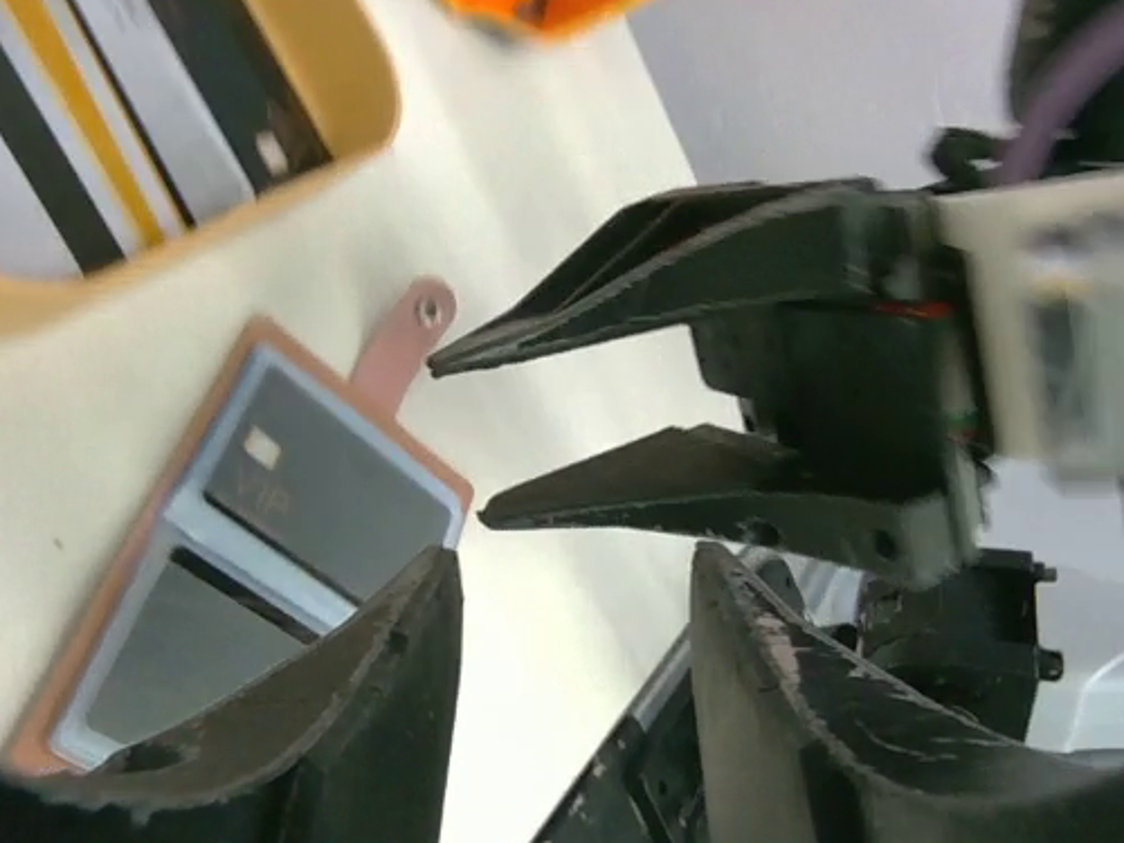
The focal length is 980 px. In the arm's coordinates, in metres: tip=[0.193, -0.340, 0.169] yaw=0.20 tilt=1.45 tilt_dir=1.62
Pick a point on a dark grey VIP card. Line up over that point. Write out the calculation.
Dark grey VIP card: at (309, 482)
Going straight down, the gripper lands at: (99, 714)
Gap right in the image ≈ 0.047 m
Gap up in the image ≈ 0.080 m
Image right, in the arm's axes = (cos(yaw), sin(yaw)) = (cos(0.20), sin(0.20)) = (0.980, 0.199)
Image up, in the arm's axes = (-sin(yaw), cos(yaw)) = (-0.199, 0.980)
Move = gap right × image right + gap up × image up = 0.047 × (0.980, 0.199) + 0.080 × (-0.199, 0.980) = (0.030, 0.088) m
Target = tip + move = (0.193, -0.340) + (0.030, 0.088) = (0.223, -0.252) m
Length of the move = √(0.030² + 0.088²) = 0.093 m
Lined up before the move (within 0.02 m)? 0.093 ≥ 0.02, so no
